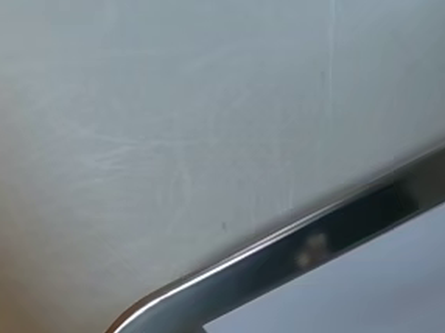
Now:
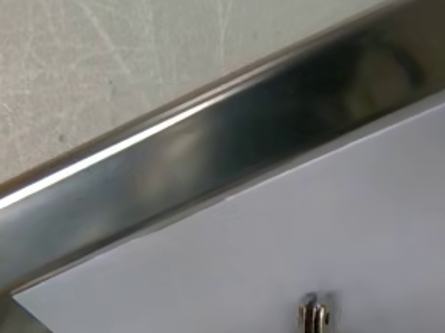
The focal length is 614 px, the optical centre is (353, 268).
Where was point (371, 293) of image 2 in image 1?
[417, 314]
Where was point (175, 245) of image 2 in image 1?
[292, 288]
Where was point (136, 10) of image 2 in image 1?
[271, 147]
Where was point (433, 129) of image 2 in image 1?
out of view
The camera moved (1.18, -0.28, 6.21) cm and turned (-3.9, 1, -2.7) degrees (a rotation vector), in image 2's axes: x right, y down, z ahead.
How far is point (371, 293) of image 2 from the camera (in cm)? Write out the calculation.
Match in image 1: (417, 314)
Lens distortion: small
Without the rotation = (417, 314) rotated by (3.9, -1, 2.7) degrees = (405, 275)
Shift in x = 405 - 371 = 34 px
Pixels from centre = 405 - 353 = 52 px
Depth = (focal length · move right - pixels from centre · move ahead) / shift = (614 · 1.18 - 52 · 6.21) / 34 = (724.52 - 322.92) / 34 = 401.6 / 34 = 11.8 cm
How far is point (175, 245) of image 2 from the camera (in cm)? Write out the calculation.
Match in image 1: (292, 288)
Lens distortion: small
Without the rotation = (292, 288) rotated by (3.9, -1, 2.7) degrees = (281, 243)
Shift in x = 281 - 175 = 106 px
Pixels from centre = 281 - 353 = -72 px
Depth = (focal length · move right - pixels from centre · move ahead) / shift = (614 · 1.18 - (-72) · 6.21) / 106 = (724.52 - (-447.12)) / 106 = 1171.64 / 106 = 11.1 cm
